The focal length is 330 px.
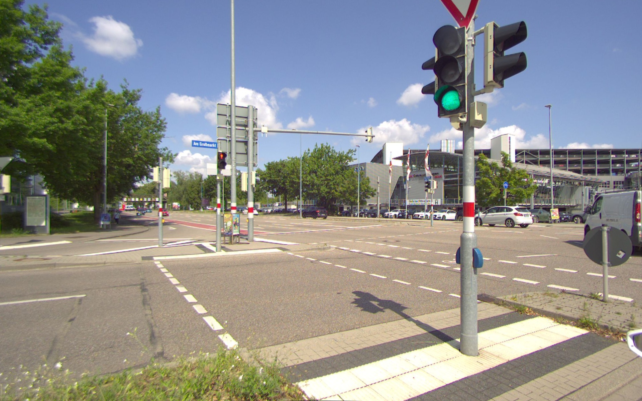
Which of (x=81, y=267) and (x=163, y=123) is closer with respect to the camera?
(x=81, y=267)

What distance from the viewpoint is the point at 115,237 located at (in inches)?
732

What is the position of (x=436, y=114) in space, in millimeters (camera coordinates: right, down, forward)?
(1108, -835, 3220)

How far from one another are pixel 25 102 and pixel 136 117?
1319 centimetres

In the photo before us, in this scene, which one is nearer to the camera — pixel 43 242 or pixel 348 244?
pixel 348 244

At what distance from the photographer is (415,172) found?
211 ft

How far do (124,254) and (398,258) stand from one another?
807cm

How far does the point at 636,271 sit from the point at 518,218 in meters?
17.2

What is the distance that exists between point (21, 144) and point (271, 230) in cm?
1676

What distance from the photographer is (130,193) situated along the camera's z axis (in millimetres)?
60523

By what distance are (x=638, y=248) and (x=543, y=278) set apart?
6.98m

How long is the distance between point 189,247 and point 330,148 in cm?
5185

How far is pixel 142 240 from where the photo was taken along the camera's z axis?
52.0ft

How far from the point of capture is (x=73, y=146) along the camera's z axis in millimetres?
20948

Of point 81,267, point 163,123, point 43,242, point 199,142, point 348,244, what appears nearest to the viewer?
point 81,267

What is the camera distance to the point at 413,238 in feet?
46.3

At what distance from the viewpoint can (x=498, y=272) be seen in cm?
743

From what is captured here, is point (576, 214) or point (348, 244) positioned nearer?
point (348, 244)

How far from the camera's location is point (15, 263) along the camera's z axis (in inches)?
301

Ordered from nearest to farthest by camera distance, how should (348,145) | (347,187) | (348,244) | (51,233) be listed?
1. (348,244)
2. (51,233)
3. (347,187)
4. (348,145)

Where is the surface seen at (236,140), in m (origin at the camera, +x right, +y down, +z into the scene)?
(-4.19, -2.89, 15.92)

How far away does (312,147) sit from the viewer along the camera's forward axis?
5766 cm

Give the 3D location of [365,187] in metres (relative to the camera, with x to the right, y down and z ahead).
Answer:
(6.60, -2.34, 51.05)
